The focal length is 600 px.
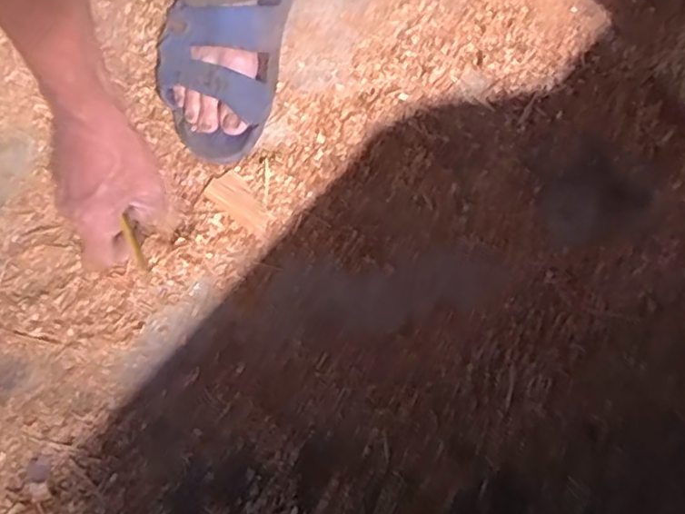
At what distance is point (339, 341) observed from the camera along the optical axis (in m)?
0.54

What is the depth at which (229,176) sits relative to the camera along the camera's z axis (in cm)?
55.6

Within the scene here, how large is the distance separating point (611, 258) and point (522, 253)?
0.08 m

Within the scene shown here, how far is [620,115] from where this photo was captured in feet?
1.93

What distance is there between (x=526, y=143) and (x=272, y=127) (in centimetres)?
24.8

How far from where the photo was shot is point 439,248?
560mm

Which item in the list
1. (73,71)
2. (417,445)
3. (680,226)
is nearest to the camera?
(73,71)

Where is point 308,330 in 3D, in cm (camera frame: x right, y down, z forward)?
(-3.1, 6.5, 53.7)

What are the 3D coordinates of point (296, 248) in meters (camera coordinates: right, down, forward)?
(-0.042, -0.008, 0.554)

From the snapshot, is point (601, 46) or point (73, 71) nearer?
point (73, 71)

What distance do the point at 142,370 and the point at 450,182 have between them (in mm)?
329

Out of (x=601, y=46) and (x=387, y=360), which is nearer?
(x=387, y=360)

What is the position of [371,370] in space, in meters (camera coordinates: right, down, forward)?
(0.025, 0.100, 0.527)

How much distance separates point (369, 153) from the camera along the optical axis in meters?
0.57

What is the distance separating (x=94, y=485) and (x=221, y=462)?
0.349 ft

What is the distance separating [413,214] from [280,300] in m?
0.15

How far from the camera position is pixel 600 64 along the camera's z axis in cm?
60.4

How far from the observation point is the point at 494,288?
0.55 m

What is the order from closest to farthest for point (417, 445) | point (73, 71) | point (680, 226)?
point (73, 71)
point (417, 445)
point (680, 226)

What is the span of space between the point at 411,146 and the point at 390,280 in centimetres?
13.2

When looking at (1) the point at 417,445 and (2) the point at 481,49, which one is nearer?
(1) the point at 417,445

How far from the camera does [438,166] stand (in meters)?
0.57

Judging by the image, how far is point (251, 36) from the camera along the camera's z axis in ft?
1.84
